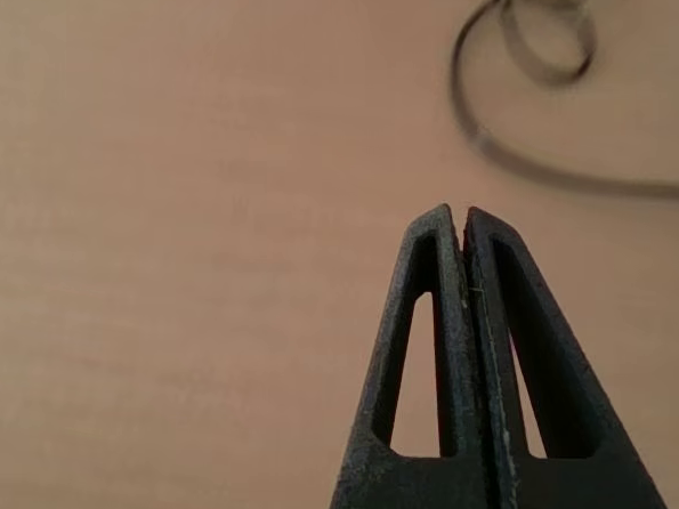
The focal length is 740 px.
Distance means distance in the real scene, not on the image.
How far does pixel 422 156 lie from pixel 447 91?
4.5 centimetres

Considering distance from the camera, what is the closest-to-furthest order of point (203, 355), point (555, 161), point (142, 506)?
point (142, 506), point (203, 355), point (555, 161)

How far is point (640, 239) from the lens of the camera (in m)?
0.318

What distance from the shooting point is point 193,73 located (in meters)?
0.362

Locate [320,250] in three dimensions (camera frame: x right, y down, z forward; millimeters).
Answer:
(-7, -2, 311)

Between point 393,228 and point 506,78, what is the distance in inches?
4.38

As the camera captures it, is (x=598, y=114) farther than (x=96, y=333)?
Yes

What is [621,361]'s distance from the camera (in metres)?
0.287

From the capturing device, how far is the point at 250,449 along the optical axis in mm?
266

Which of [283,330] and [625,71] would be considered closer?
[283,330]

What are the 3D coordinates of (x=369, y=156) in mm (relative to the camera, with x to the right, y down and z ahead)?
(14, -44, 338)

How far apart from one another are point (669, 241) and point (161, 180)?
22.6 cm

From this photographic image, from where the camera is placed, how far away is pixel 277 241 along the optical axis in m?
0.312

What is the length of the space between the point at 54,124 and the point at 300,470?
0.638 ft

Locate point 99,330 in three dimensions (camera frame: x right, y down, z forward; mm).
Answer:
(-91, 29, 290)

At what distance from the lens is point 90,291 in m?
0.298

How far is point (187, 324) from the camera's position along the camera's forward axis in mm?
291

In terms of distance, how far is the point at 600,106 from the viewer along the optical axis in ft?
1.179

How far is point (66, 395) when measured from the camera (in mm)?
275

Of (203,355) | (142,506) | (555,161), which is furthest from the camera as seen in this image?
(555,161)

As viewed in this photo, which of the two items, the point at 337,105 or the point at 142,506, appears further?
the point at 337,105

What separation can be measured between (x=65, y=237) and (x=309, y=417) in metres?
0.127

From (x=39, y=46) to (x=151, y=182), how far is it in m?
0.102
